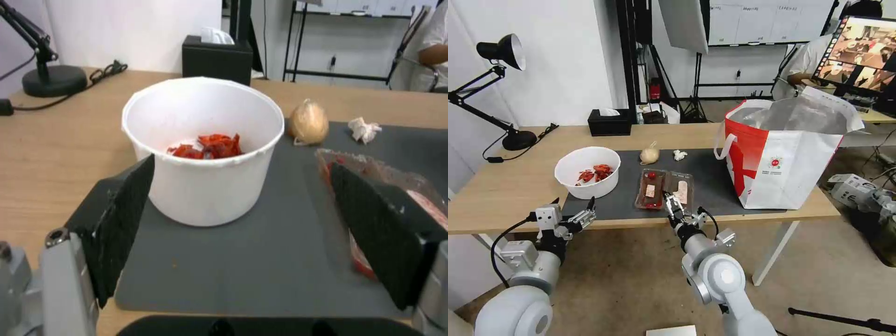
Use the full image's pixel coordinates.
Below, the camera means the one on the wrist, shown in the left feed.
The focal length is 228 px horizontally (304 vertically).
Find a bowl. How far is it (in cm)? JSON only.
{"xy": [205, 187], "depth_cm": 25.3}
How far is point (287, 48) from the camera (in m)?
2.708
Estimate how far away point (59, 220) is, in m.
0.292
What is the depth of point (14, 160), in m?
0.371
